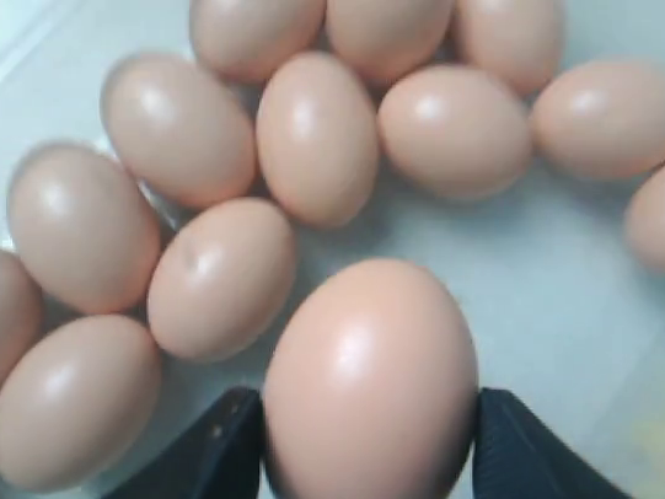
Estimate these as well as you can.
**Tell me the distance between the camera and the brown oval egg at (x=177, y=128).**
Approximately 7.8 inches.

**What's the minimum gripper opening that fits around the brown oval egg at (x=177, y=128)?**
Approximately 1.6 inches.

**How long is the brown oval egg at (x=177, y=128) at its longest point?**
Approximately 2.3 inches.

